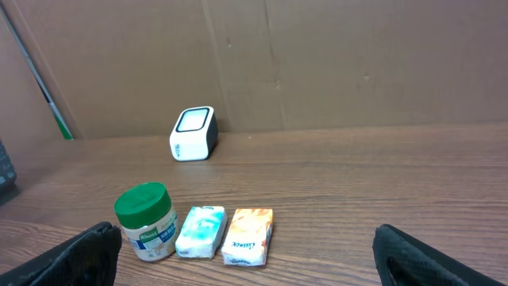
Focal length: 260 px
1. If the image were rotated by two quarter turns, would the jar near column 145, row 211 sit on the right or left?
right
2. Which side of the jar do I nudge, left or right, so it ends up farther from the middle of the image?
right
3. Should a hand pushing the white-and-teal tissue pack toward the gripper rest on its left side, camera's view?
yes
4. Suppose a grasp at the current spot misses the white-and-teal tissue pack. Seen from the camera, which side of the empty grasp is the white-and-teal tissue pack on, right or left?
left
